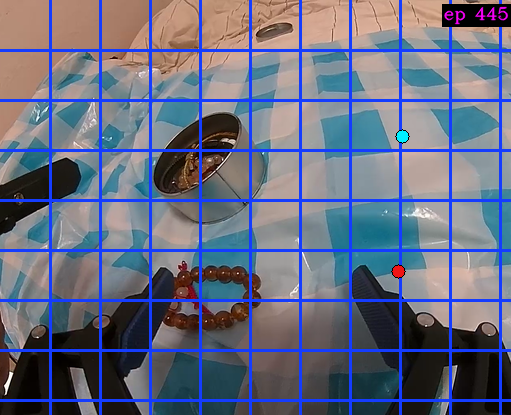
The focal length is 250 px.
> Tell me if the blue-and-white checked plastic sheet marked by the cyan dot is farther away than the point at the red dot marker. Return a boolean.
True
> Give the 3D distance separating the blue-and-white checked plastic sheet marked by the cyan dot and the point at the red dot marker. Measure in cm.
About 11.7 centimeters, straight-line.
